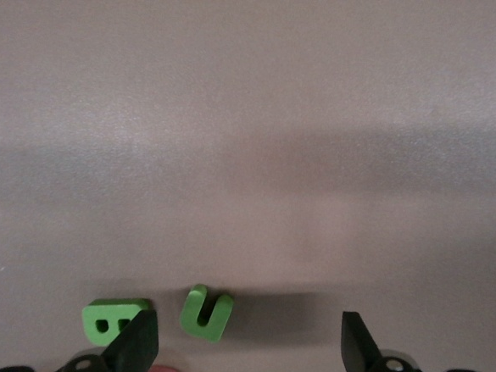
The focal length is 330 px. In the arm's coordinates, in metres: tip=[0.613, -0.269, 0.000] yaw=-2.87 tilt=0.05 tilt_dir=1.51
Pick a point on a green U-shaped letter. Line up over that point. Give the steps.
Green U-shaped letter: at (208, 311)
Spot straight below the gripper: (250, 323)
Error right in the image ≈ -0.022 m
Error up in the image ≈ 0.007 m
Image right, in the arm's axes = (cos(yaw), sin(yaw)) = (cos(-2.87), sin(-2.87)) = (-0.963, -0.268)
Image up, in the arm's axes = (-sin(yaw), cos(yaw)) = (0.268, -0.963)
Move = error right · image right + error up · image up = -0.022 · (-0.963, -0.268) + 0.007 · (0.268, -0.963) = (0.023, -0.001) m
Goal = tip + move = (0.613, -0.269) + (0.023, -0.001) = (0.636, -0.270) m
Length of the move = √(0.023² + (-0.001)²) = 0.023 m
Already lined up (within 0.02 m)? 0.023 ≥ 0.02, so no
